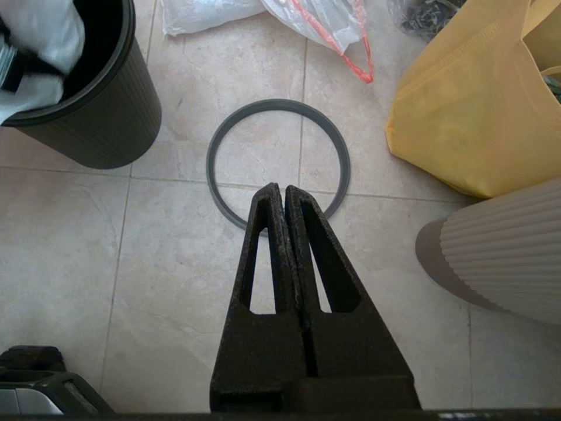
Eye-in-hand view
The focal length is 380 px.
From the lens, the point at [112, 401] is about 590 millimeters away.
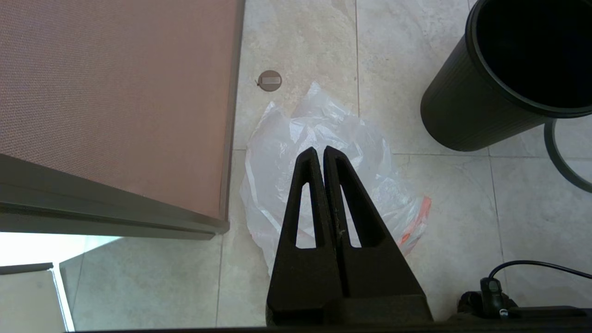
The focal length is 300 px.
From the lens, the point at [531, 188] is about 688 millimeters away.
